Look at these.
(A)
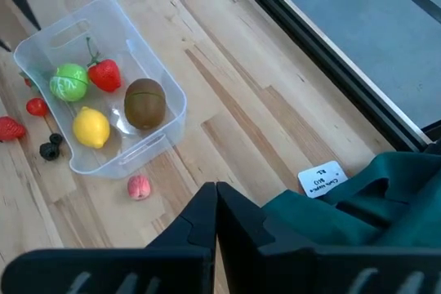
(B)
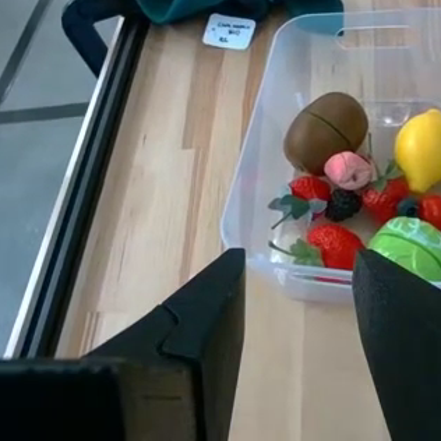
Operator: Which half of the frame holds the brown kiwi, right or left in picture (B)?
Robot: right
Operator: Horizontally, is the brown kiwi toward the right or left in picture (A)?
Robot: left
